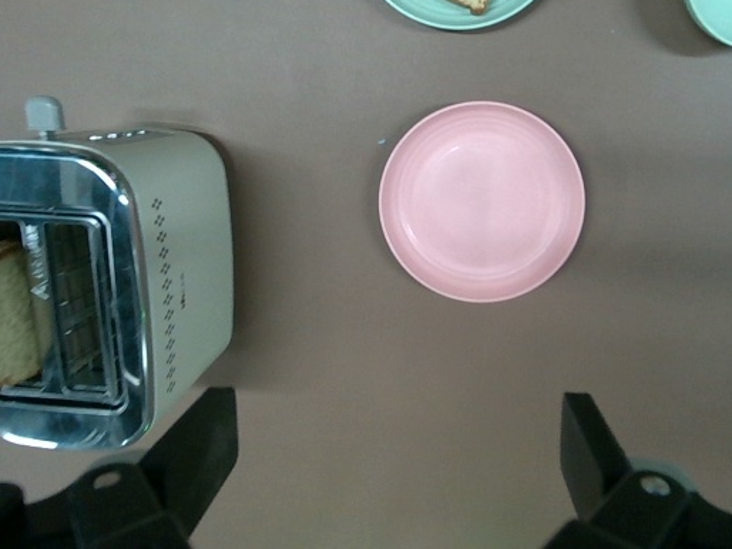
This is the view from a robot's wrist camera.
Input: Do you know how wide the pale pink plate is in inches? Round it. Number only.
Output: 8
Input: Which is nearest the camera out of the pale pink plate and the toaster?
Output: toaster
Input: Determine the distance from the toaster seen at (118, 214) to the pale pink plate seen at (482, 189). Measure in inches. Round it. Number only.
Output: 13
